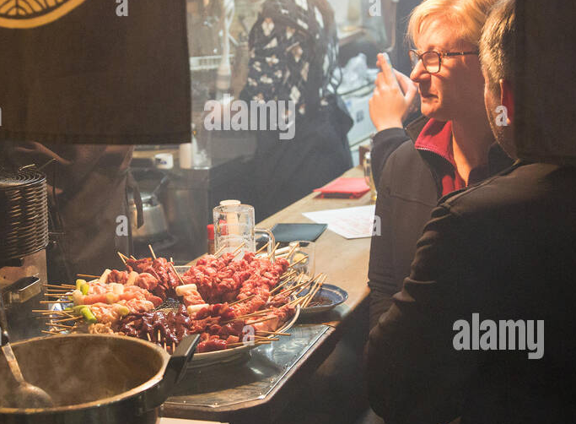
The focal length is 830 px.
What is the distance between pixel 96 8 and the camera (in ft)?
6.57

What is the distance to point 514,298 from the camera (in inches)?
89.4

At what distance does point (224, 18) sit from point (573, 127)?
4534 mm

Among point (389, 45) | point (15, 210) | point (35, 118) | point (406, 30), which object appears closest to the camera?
point (35, 118)

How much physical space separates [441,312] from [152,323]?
0.90m

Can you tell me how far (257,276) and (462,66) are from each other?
1.04 meters

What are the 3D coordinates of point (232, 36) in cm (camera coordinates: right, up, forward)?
(-42, 131, 614)

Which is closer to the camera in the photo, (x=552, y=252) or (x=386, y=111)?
(x=552, y=252)

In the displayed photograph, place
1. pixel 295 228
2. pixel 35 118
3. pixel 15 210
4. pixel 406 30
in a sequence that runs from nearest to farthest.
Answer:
1. pixel 35 118
2. pixel 15 210
3. pixel 406 30
4. pixel 295 228

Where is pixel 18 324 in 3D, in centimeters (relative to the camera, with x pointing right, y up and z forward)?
(-88, -37, 270)

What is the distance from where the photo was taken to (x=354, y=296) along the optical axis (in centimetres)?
330

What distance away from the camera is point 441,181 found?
3.02 meters

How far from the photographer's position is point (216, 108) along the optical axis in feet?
19.9

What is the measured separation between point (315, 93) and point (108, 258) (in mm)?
1712

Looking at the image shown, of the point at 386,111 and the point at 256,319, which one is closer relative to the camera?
the point at 256,319

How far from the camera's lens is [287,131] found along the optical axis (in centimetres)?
537

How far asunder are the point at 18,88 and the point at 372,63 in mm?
5799

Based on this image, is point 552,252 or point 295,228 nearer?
point 552,252

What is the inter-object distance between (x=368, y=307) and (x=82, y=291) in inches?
46.6

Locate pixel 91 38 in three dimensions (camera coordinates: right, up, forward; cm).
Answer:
(-49, 43, 202)

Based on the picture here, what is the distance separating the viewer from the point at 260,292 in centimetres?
291

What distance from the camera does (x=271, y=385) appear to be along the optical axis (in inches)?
97.8

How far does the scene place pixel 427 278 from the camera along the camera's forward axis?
2.32 meters
